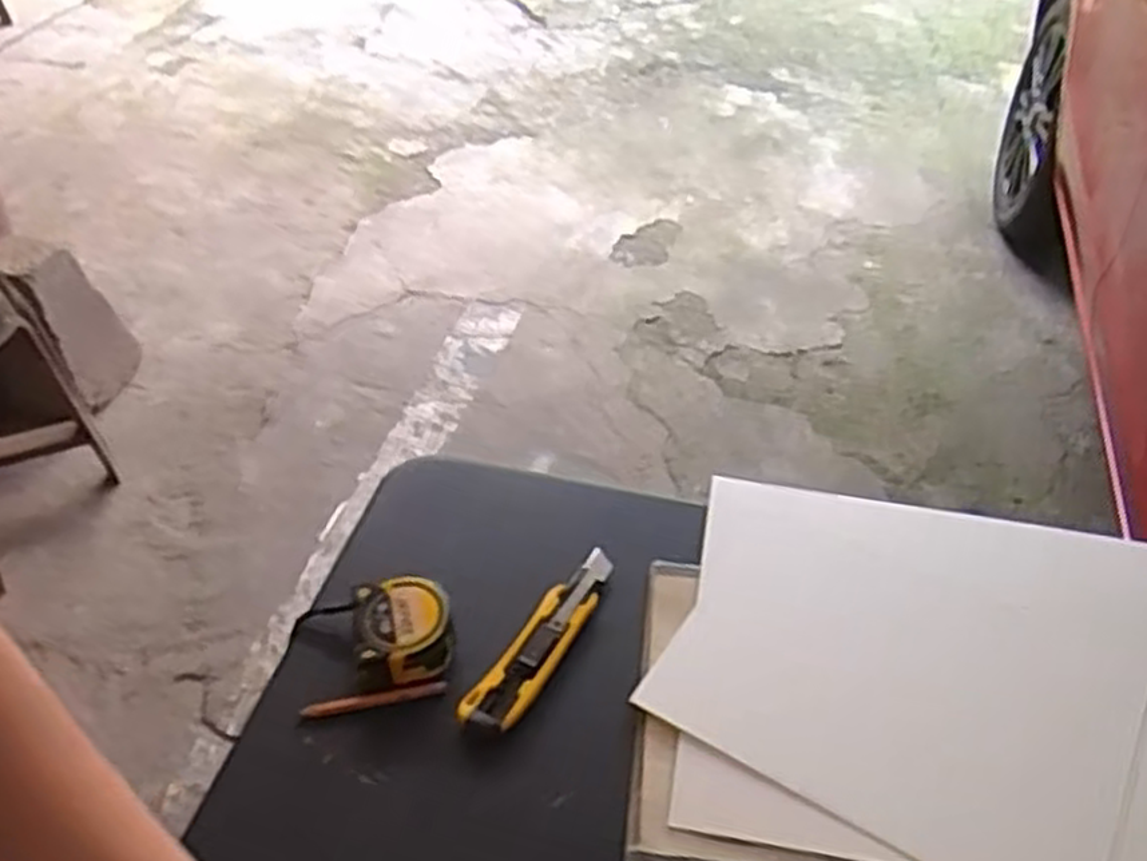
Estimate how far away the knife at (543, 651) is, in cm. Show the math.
Edge pixels: (603, 550), (463, 725)
True span parallel to the image plane: about 15.2 cm
Span in pixels = sqrt((603 - 463)^2 + (725 - 550)^2) = 224 px
Focal length: about 1000 px
Distance from the camera = focal length * true span / span in pixels = 1000 * 15.2 / 224 = 67.9 cm
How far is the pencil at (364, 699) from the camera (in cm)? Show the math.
Edge pixels: (299, 713), (448, 686)
True span parallel to the image plane: about 9.7 cm
Span in pixels = sqrt((448 - 299)^2 + (713 - 686)^2) = 151 px
Distance from the camera = focal length * true span / span in pixels = 1000 * 9.7 / 151 = 64.2 cm
